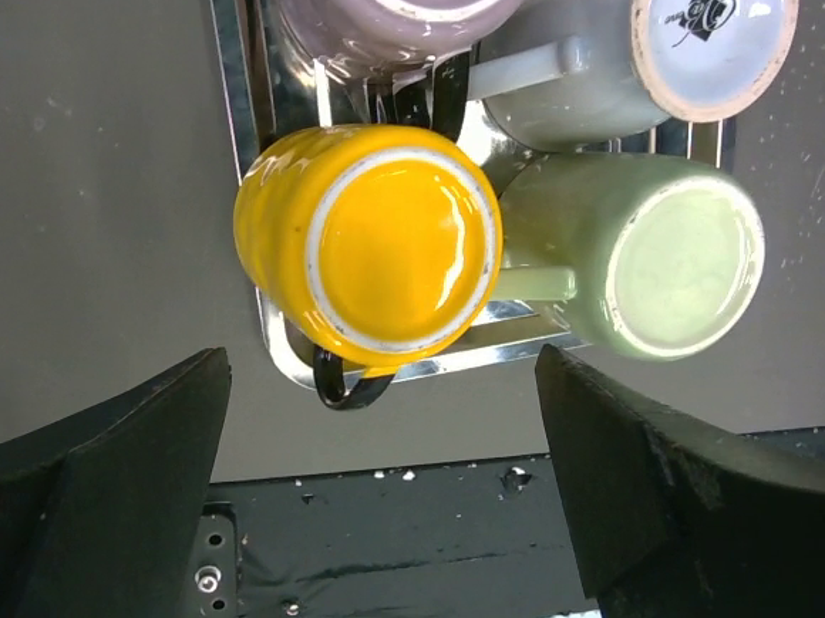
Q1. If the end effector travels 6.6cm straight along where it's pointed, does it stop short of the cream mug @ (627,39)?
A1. Yes.

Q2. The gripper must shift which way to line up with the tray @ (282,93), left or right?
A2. left

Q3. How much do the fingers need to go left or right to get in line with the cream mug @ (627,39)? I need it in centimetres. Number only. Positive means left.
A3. -8.0

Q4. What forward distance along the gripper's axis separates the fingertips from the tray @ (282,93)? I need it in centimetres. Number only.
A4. 14.5

